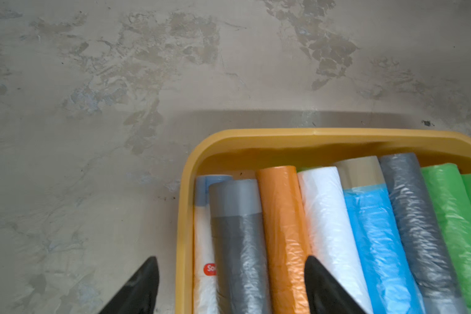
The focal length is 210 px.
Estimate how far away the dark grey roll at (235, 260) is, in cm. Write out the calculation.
Real size ~ 4.4 cm
Edges: (215, 262), (266, 257)
Size in the image = sqrt((266 - 215)**2 + (262 - 257)**2) = 51 px
Depth = focal length * real size / size in the image = 210 * 4.4 / 51 = 18.1 cm
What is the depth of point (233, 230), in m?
0.176
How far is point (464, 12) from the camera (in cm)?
39.5
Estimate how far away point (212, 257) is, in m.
0.200
